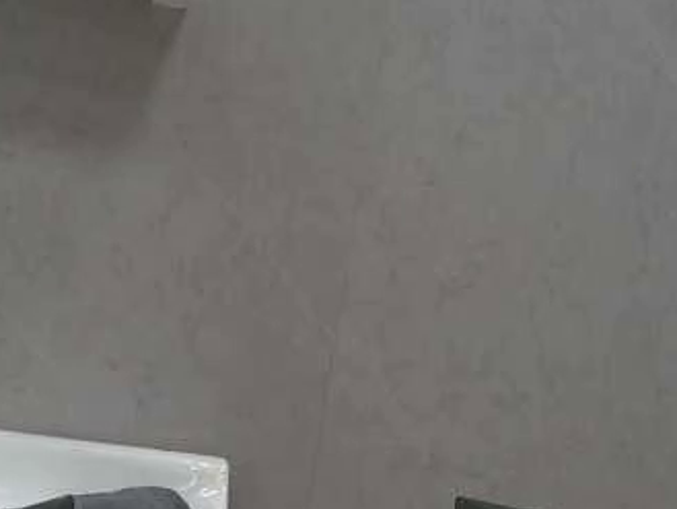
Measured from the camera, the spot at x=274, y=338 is 26.7 inches away.
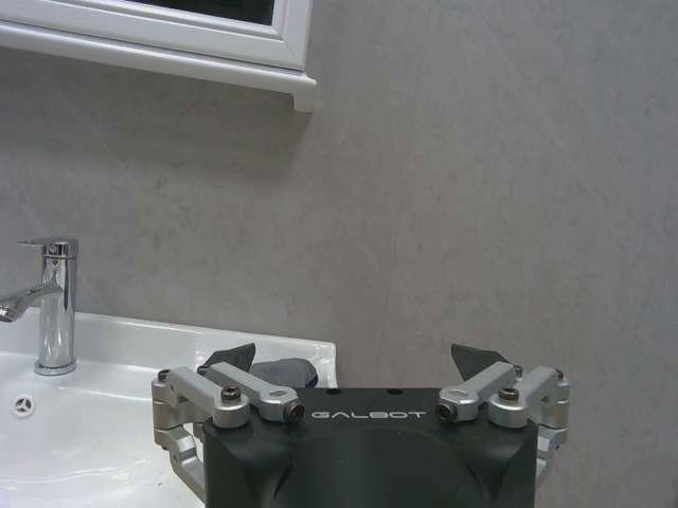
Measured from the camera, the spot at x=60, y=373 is 22.5 inches away.
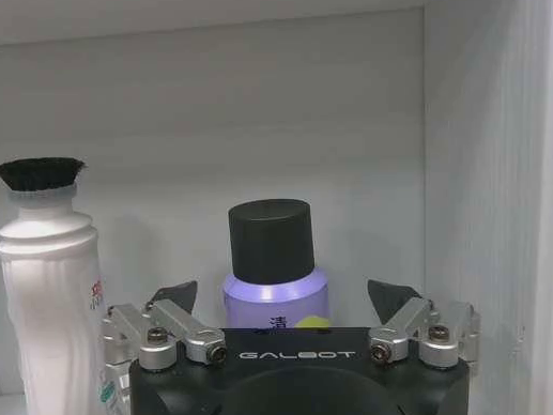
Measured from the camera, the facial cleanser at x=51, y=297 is 6.5 inches away.
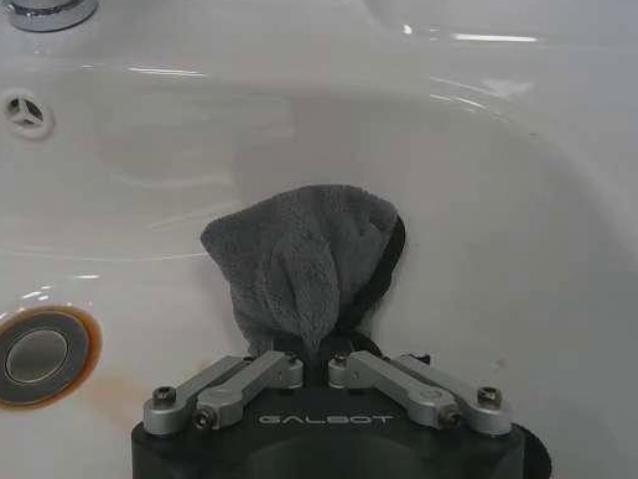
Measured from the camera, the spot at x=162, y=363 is 10.2 inches away.
